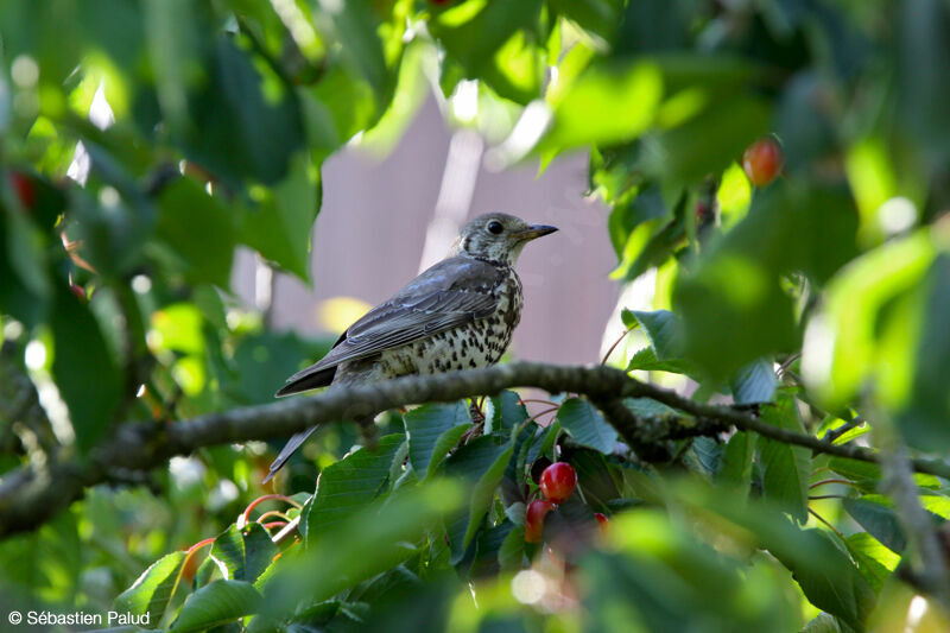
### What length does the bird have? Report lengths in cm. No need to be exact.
around 25 centimetres

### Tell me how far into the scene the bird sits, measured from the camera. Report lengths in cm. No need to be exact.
around 95 centimetres

